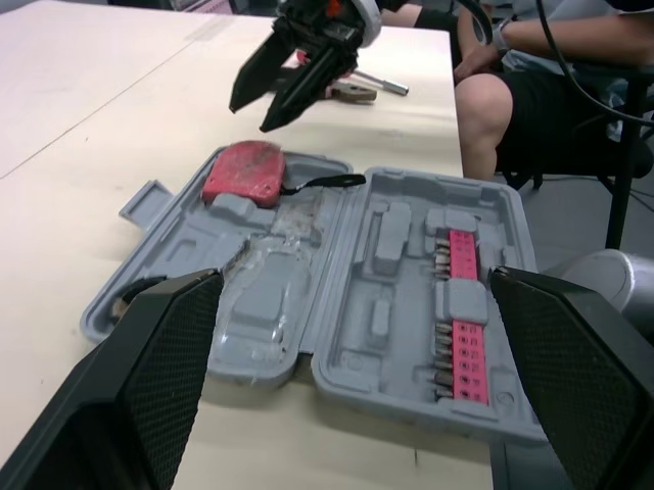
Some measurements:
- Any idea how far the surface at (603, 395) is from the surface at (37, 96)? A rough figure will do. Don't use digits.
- Fifty-nine centimetres
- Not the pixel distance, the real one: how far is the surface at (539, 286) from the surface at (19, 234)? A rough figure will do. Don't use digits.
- Thirty-four centimetres
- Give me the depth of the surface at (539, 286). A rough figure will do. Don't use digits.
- Eight centimetres
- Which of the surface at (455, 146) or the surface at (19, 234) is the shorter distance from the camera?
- The surface at (19, 234)
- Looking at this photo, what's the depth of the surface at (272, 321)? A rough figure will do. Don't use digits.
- Twenty-three centimetres
